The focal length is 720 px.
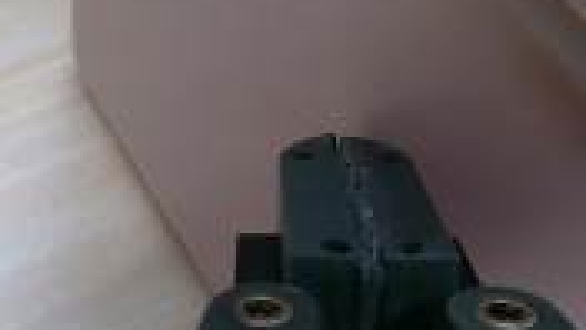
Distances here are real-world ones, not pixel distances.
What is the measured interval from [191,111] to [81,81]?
62 mm

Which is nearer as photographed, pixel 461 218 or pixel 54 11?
pixel 461 218

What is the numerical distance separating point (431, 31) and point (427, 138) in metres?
0.01

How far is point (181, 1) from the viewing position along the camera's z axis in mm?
137

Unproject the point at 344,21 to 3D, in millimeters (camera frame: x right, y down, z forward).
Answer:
(7, -19, 94)

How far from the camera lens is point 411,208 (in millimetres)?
87

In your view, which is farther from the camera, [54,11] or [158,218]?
[54,11]

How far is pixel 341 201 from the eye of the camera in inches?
3.54

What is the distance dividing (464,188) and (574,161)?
0.65 inches

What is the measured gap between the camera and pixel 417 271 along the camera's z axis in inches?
3.11

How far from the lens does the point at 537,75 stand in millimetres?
76

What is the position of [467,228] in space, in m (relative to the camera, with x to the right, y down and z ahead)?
(0.023, 0.008, 0.095)

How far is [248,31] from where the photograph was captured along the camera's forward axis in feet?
0.39

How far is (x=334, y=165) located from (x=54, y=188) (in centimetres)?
11.0

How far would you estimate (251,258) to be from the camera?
9.3 cm

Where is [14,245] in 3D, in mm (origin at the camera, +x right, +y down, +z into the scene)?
(-67, 19, 173)

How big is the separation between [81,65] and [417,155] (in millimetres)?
128

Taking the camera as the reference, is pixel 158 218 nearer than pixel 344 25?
No

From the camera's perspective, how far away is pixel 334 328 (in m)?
0.08

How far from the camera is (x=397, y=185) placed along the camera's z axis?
0.09m

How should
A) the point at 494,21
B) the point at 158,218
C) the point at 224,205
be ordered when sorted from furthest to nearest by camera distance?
1. the point at 158,218
2. the point at 224,205
3. the point at 494,21

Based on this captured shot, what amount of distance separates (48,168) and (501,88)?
0.453 ft

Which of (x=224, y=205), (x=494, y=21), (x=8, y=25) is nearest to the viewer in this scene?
(x=494, y=21)
